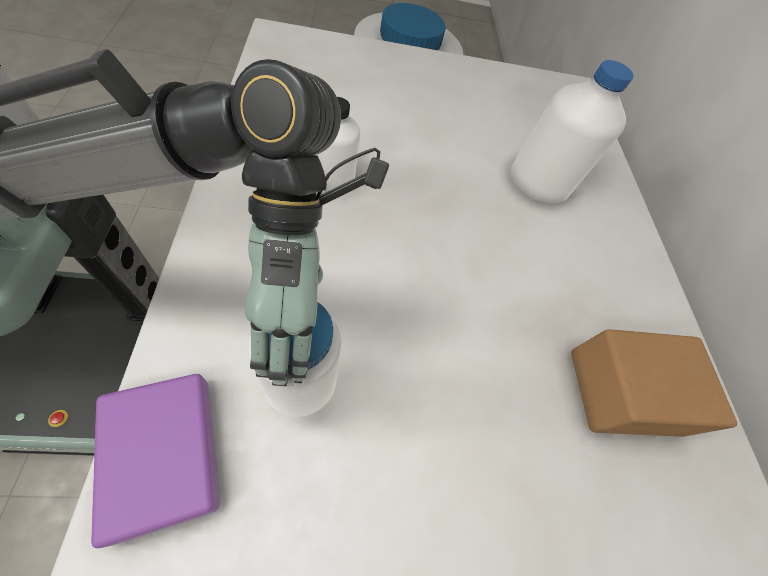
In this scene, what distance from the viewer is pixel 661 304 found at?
3.196 ft

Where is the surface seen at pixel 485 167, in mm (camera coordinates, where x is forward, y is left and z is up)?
(1128, -303, 360)

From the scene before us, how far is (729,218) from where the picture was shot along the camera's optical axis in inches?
44.58

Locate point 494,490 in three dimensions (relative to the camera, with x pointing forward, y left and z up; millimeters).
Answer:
(692, -203, -371)

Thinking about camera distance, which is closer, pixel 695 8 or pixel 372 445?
pixel 372 445

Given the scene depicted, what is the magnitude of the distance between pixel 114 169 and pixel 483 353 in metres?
0.712

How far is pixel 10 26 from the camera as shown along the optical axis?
2255mm

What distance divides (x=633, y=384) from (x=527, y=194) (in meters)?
0.593

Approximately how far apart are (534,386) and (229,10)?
3242mm

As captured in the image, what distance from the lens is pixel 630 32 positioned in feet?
5.309

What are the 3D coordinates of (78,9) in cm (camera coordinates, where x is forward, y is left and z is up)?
(243.7, 197.5, 180.0)

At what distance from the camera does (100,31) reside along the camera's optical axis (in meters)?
2.364

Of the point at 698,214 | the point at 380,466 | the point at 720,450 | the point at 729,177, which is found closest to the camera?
the point at 380,466

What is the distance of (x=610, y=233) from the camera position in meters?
1.074

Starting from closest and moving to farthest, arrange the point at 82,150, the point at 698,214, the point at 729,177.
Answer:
1. the point at 82,150
2. the point at 729,177
3. the point at 698,214

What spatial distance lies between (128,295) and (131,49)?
207.6 centimetres

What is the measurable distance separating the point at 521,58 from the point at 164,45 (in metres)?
2.382

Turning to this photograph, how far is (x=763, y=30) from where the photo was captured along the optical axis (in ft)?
3.566

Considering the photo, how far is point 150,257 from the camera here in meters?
1.662

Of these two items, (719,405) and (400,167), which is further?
(400,167)

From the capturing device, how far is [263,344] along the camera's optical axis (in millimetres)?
355

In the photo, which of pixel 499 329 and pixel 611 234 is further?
pixel 611 234

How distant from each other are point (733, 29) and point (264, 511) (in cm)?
182.5
